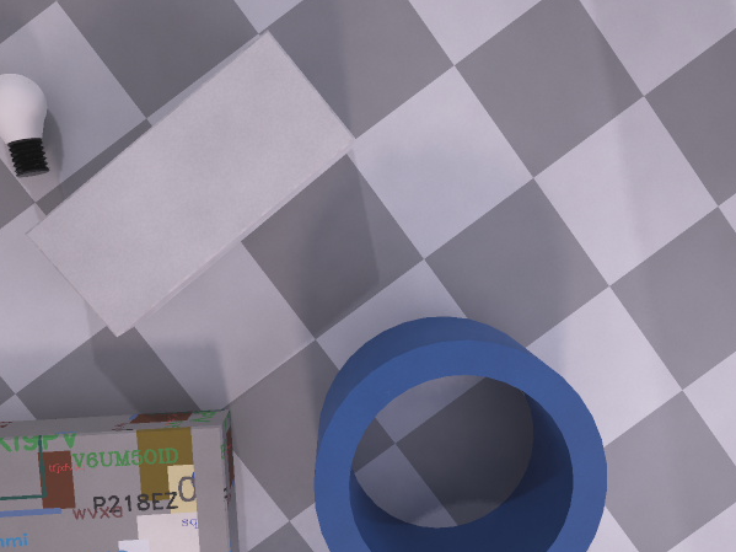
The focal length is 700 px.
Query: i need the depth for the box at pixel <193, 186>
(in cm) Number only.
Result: 22.7
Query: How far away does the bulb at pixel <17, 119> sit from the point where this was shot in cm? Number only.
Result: 24.5
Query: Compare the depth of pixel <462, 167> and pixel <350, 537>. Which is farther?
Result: pixel <462, 167>
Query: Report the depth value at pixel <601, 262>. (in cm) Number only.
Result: 27.8
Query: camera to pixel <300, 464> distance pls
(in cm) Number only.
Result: 28.1
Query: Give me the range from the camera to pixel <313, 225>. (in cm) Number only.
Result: 27.2
